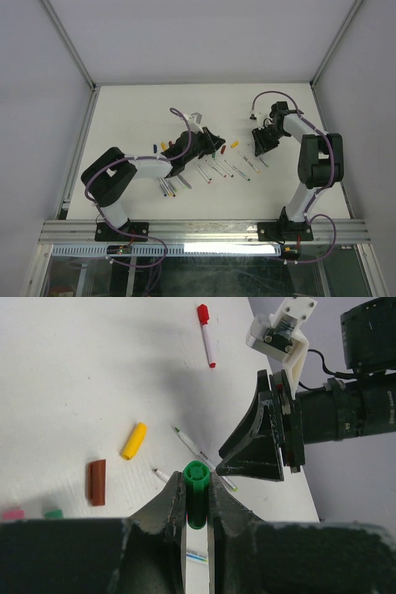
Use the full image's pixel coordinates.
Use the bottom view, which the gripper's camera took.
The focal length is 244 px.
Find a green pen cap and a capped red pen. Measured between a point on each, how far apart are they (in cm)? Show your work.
Green pen cap: at (196, 497), depth ≈ 11.9 cm
Capped red pen: at (207, 335), depth ≈ 39.1 cm
Offset in the image plane ≈ 20.6 cm
Depth offset = 39.1 − 11.9 = 27.2 cm
Distance = √(offset in the image plane² + depth offset²) = √(20.6² + 27.2²) = 34.1 cm
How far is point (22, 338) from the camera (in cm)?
20.1
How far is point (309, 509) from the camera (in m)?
0.55
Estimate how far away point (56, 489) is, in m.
0.20
